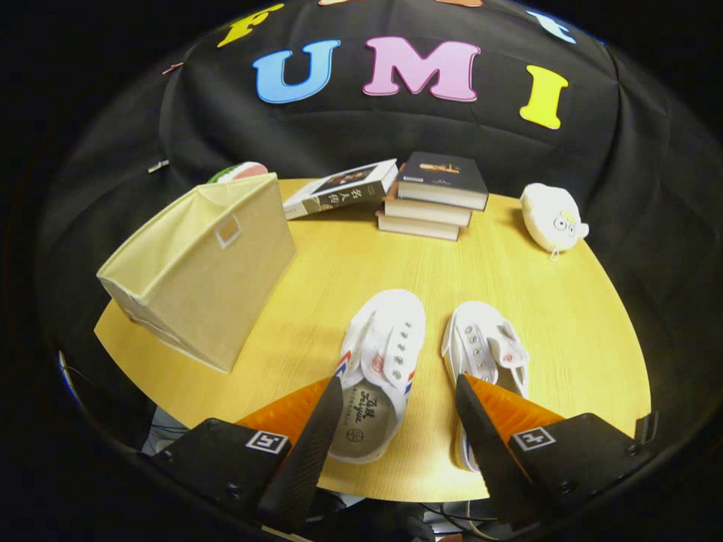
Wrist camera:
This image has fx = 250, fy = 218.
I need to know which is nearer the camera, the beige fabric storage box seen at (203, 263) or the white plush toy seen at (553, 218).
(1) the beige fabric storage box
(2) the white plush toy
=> (1) the beige fabric storage box
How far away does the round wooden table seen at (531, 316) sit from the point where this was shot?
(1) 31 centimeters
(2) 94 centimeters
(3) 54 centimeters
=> (1) 31 centimeters
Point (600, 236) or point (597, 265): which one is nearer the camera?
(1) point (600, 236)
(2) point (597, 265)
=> (2) point (597, 265)
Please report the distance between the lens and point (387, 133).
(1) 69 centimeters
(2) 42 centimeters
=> (1) 69 centimeters
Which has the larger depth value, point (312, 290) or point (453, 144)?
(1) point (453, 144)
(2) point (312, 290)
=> (1) point (453, 144)
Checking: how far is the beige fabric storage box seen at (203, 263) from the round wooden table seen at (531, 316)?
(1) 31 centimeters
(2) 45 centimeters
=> (2) 45 centimeters
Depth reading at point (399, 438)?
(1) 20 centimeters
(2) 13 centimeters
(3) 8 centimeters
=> (1) 20 centimeters
